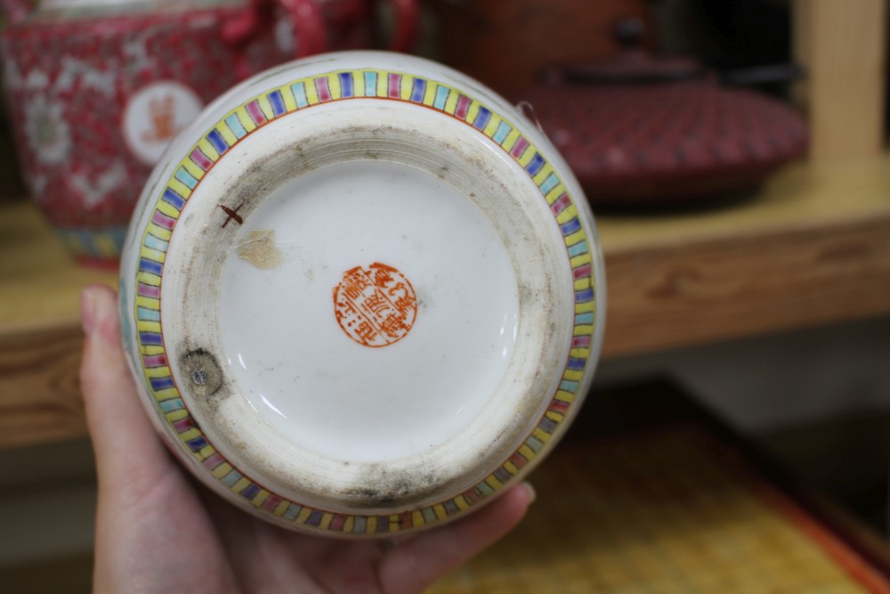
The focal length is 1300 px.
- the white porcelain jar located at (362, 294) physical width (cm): 13.8
